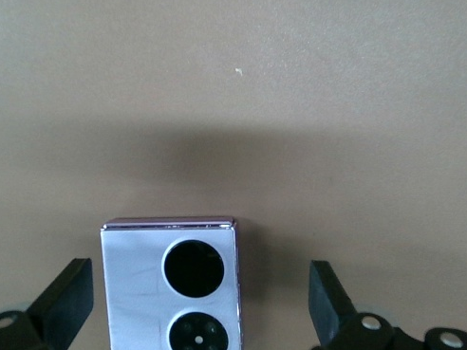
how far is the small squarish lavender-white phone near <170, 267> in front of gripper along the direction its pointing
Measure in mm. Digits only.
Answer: 29
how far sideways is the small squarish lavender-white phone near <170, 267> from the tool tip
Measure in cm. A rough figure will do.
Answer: left 2
